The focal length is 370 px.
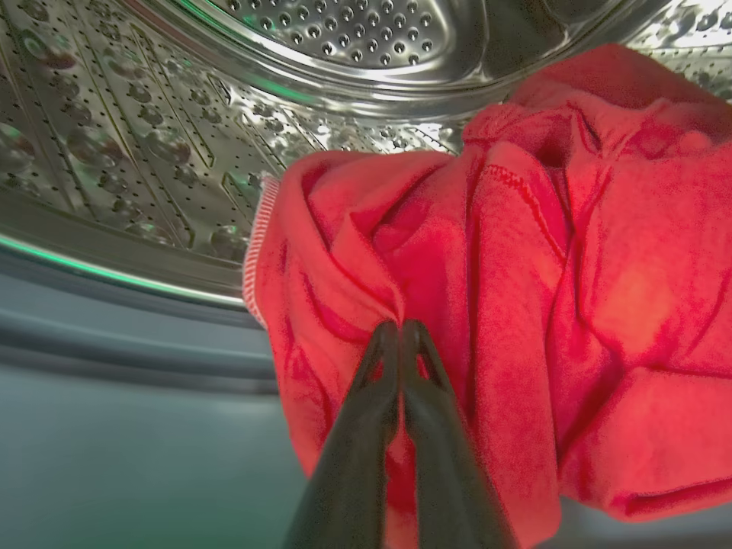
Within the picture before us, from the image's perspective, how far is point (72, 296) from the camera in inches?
5.06

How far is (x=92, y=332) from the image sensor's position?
0.426ft

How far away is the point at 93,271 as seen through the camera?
13.4 cm

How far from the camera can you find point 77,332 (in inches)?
5.03

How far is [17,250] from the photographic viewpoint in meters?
0.125
